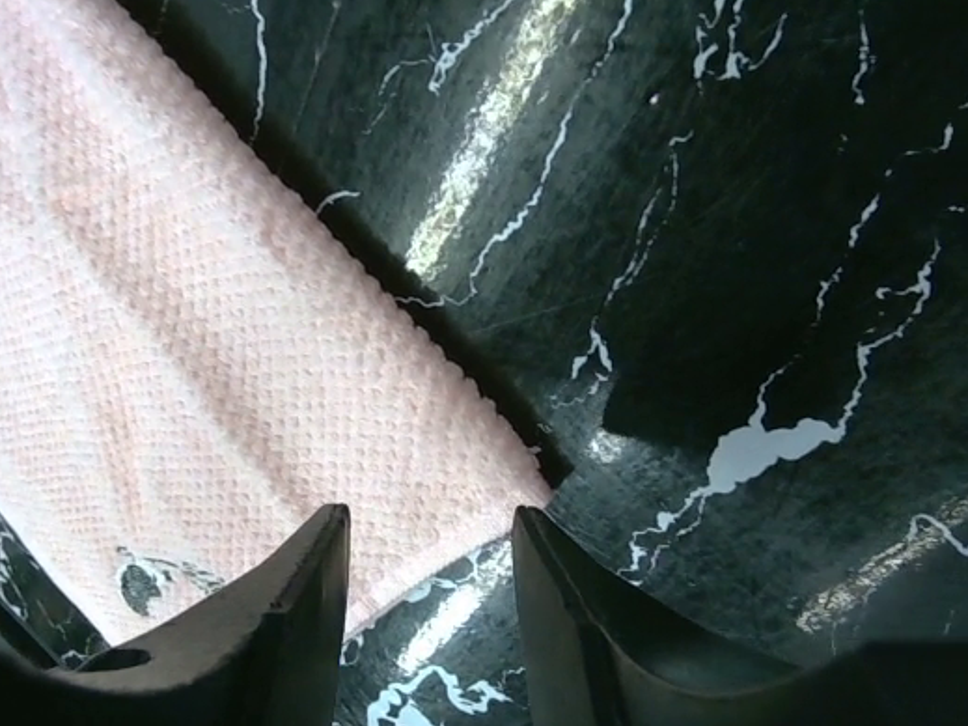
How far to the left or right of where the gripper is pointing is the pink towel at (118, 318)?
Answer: Relative to the jaws, the side-to-side position of the pink towel at (118, 318) is 9.5 centimeters left.
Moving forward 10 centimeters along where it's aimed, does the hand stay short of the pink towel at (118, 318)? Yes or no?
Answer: no
